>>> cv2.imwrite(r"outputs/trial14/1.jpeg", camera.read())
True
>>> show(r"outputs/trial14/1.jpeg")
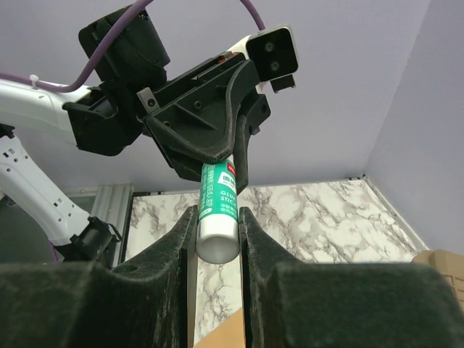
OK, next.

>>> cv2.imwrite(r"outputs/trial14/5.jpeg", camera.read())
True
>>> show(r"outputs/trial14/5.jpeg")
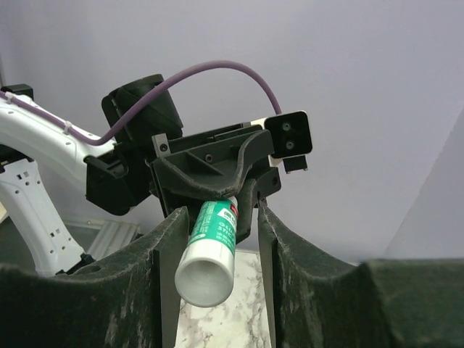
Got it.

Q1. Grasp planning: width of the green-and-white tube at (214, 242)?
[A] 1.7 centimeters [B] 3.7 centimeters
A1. A

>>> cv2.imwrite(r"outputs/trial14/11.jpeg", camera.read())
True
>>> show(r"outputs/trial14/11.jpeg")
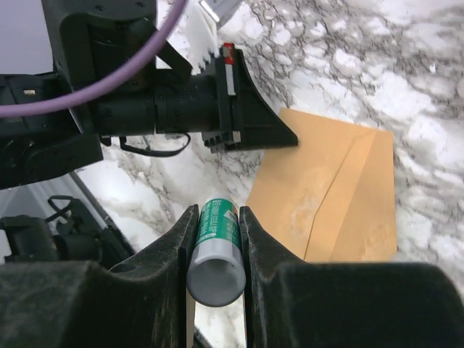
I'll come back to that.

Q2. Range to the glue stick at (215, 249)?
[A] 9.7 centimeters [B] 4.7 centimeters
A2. A

